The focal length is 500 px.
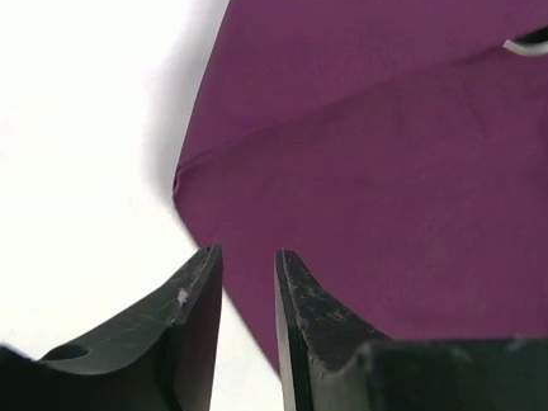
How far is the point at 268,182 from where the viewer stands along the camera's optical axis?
288mm

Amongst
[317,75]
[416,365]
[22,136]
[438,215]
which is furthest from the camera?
[438,215]

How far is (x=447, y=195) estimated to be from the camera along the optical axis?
0.315 metres

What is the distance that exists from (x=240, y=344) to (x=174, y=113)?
0.487ft

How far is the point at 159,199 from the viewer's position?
277 mm

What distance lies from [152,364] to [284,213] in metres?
0.224

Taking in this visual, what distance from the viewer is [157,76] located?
259 millimetres

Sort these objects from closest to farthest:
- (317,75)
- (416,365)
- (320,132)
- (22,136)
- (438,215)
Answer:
(416,365) → (317,75) → (22,136) → (320,132) → (438,215)

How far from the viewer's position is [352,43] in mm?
230

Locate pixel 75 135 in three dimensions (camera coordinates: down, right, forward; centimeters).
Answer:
(-3.7, -10.4, 25.8)

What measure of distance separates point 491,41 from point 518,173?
0.363 ft

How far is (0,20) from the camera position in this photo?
0.236 m

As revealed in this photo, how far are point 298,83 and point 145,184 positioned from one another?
10.3 centimetres

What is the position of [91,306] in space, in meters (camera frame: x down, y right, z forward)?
(0.058, -0.105, 0.284)

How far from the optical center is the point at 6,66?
0.242 meters

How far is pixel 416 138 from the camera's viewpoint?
29.9cm

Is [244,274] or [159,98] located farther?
[244,274]

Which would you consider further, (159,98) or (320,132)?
(320,132)

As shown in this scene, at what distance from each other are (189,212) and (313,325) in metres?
0.203

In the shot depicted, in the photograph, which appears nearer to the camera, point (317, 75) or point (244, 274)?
point (317, 75)

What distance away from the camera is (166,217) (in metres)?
0.281

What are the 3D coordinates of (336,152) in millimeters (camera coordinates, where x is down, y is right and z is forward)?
(-31, 37, 291)

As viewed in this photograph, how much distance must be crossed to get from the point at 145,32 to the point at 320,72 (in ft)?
0.309
